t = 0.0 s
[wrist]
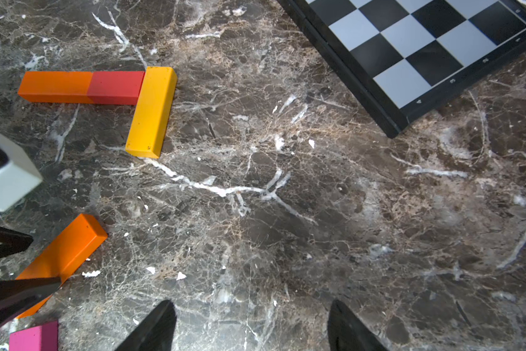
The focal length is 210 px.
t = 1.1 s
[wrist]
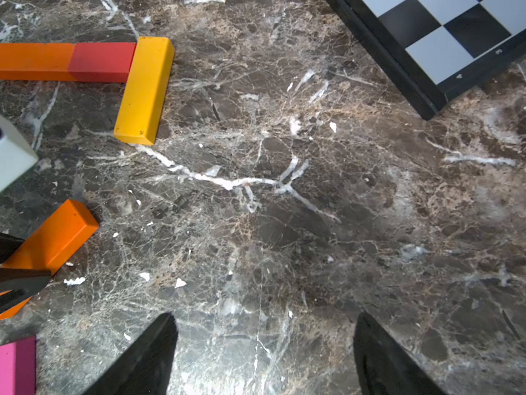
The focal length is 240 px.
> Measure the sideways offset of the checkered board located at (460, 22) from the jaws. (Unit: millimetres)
141 millimeters right.
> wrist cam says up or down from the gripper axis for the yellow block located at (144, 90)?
That's a move up.
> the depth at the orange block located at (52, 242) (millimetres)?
Roughly 181 millimeters from the viewpoint.
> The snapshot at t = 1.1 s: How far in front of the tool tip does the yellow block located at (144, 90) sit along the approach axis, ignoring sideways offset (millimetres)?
Close to 153 millimeters.
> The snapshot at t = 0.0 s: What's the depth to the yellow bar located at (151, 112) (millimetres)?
About 208 millimeters.
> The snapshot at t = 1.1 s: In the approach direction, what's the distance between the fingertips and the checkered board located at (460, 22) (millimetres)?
Estimated 142 millimeters.
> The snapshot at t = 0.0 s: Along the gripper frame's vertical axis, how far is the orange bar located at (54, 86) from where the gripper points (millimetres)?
81 millimeters up.
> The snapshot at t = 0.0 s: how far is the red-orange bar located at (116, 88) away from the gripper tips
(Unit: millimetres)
241 millimeters in a straight line.
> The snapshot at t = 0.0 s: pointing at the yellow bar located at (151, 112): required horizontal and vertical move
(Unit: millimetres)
Move the gripper 100 millimeters left and 60 millimeters up.
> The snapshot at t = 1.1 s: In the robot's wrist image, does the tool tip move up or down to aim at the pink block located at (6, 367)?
Needs to go down.
